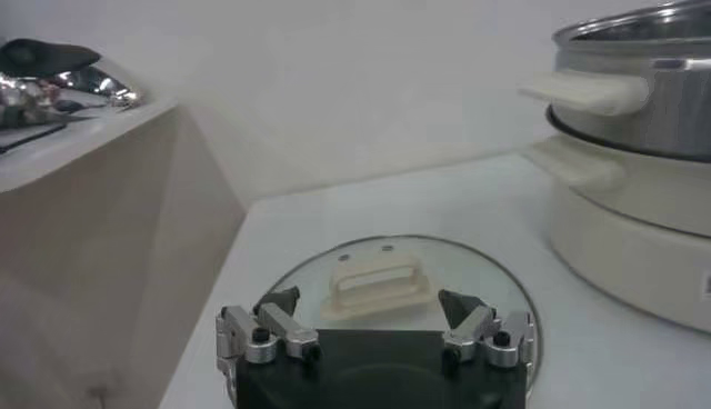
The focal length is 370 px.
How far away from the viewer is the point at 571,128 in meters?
0.316

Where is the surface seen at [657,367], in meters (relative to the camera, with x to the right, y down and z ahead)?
(0.224, 0.120, 0.270)

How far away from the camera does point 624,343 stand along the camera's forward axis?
291 millimetres

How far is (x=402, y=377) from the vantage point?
13.4cm

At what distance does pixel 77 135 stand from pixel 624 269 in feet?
1.849

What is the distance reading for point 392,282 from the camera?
339 mm

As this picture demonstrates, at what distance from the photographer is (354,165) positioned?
0.661 m

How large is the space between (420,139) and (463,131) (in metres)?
0.077

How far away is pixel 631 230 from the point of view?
288 millimetres

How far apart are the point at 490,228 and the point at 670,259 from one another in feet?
0.665

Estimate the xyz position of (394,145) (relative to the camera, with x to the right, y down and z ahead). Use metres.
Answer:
(0.066, -0.107, 0.645)

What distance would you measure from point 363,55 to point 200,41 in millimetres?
254

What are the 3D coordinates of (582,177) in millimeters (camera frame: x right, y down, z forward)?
(175, -22, 282)

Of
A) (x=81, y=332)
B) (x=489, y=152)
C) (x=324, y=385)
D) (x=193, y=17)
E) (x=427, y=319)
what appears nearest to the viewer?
(x=324, y=385)

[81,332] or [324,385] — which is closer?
[324,385]

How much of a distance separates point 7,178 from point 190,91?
13.02 inches

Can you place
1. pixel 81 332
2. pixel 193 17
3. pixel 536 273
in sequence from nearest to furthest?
pixel 536 273
pixel 193 17
pixel 81 332

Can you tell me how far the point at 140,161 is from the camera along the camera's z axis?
0.642 meters

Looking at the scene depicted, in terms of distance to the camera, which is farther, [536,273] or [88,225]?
[88,225]

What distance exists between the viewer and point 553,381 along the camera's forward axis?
0.913 feet

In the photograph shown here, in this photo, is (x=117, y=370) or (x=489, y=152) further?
(x=117, y=370)

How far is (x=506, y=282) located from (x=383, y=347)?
0.260 m

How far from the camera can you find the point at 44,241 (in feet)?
2.307
